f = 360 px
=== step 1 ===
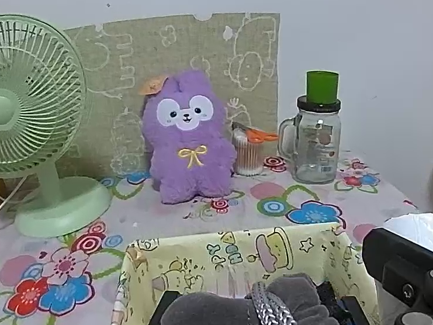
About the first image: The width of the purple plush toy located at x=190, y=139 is 12.5 cm.
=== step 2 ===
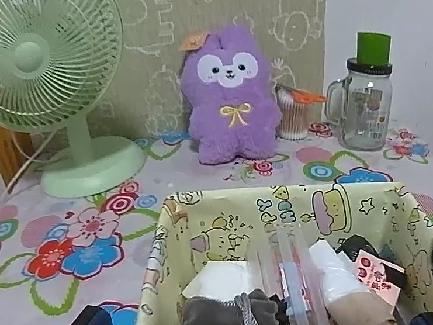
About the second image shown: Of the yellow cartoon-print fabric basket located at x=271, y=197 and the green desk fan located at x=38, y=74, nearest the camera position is the yellow cartoon-print fabric basket.
